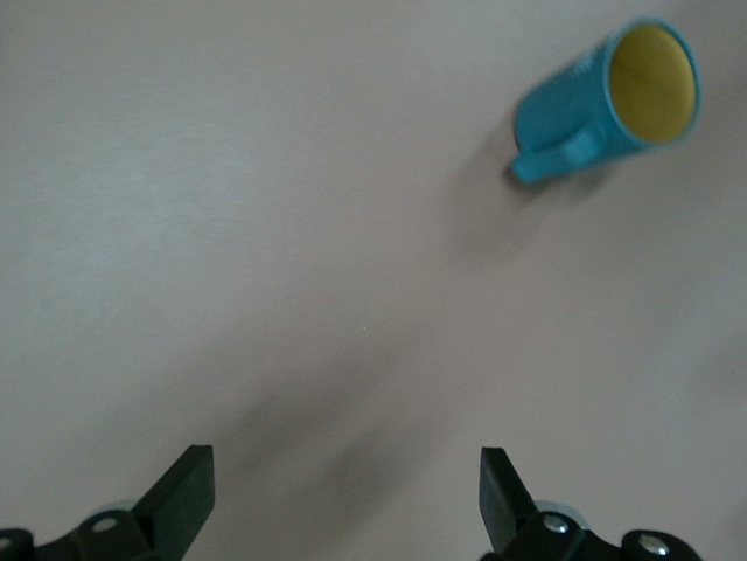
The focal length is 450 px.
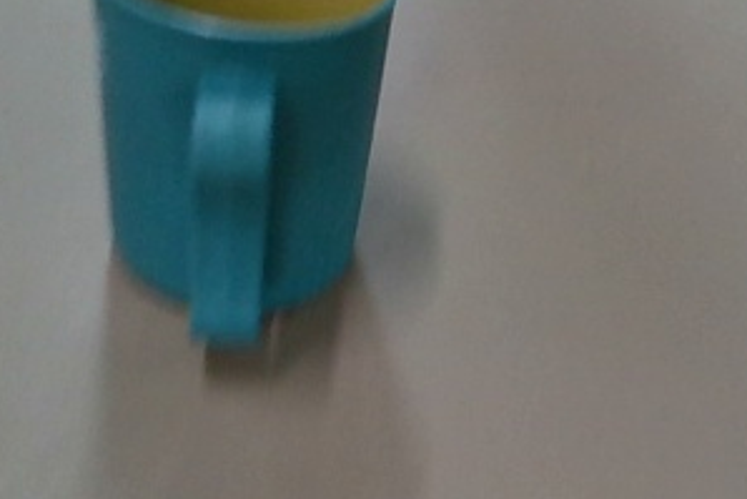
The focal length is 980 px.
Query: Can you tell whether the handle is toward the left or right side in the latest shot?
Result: Left
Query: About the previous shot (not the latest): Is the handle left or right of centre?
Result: Right
